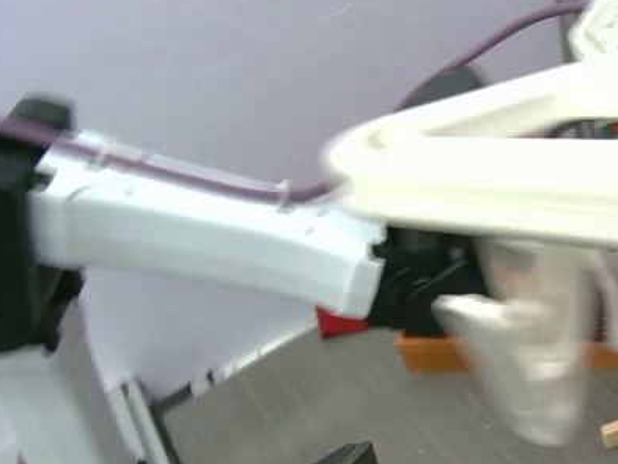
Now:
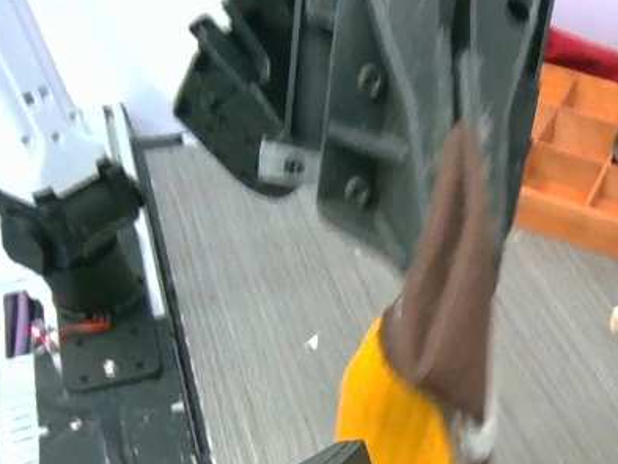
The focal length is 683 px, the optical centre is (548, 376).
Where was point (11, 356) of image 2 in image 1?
out of view
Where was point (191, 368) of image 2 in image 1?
out of view
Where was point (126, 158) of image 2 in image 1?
[147, 426]
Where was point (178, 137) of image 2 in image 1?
[188, 388]
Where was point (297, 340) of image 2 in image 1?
out of view
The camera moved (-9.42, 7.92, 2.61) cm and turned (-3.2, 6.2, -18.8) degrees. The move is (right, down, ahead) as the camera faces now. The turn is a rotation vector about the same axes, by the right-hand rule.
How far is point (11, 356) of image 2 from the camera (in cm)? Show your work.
Match in image 1: out of view, so can't triangulate
Estimated depth ~ 54.7 cm
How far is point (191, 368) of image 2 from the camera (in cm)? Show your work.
Match in image 1: out of view, so can't triangulate
Estimated depth ~ 56.7 cm
